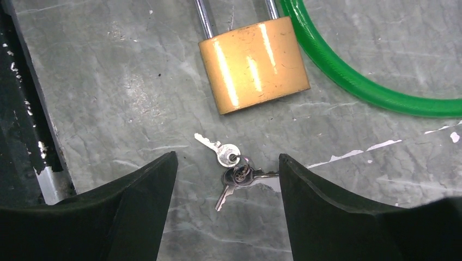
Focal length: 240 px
Relative to the gripper, the small lock at <254, 64> is on the right.
Measured from the camera, the small lock at <254, 64> is thirteen centimetres away.
The camera depth at the key at <226, 150> is fifteen centimetres.
